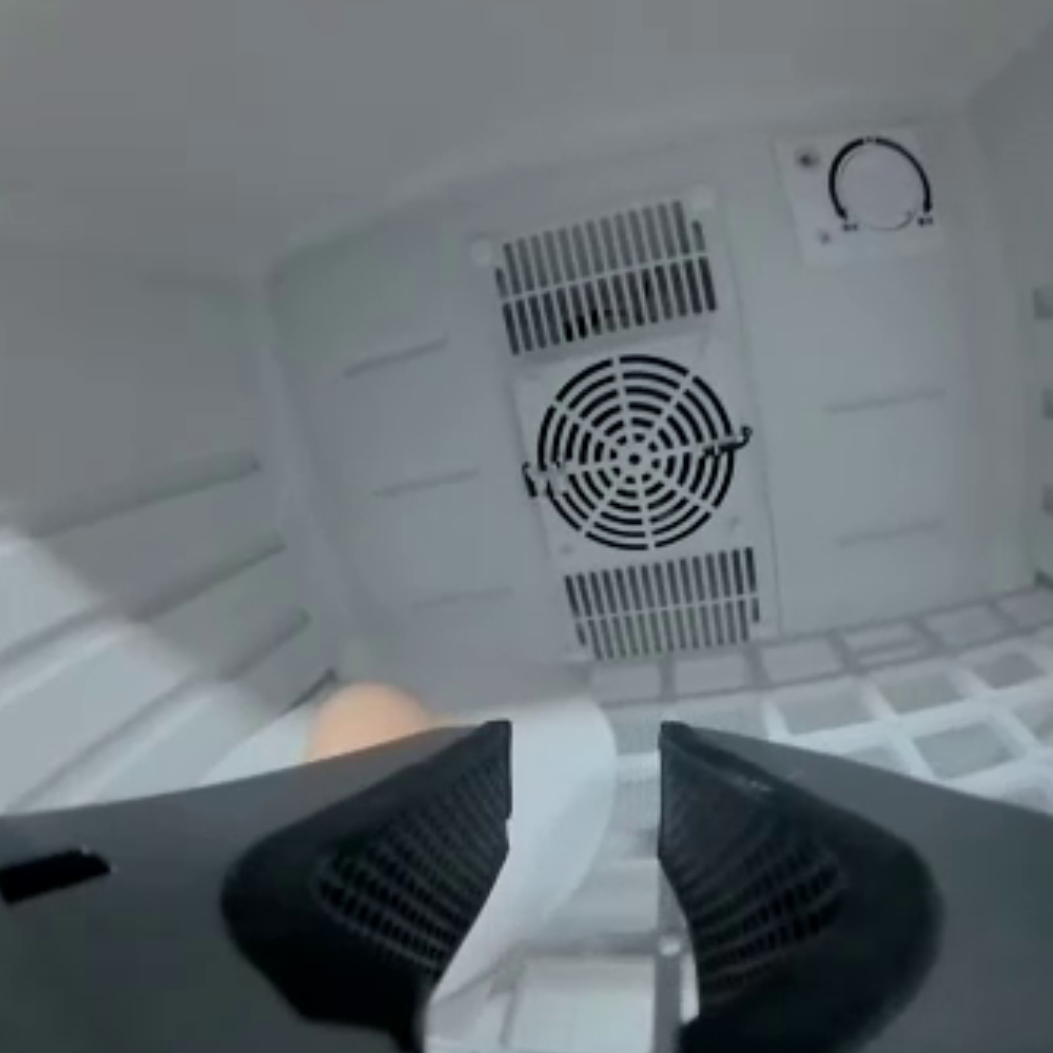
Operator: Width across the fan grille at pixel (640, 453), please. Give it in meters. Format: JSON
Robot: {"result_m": 0.084}
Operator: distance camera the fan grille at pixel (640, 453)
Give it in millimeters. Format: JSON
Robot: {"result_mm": 191}
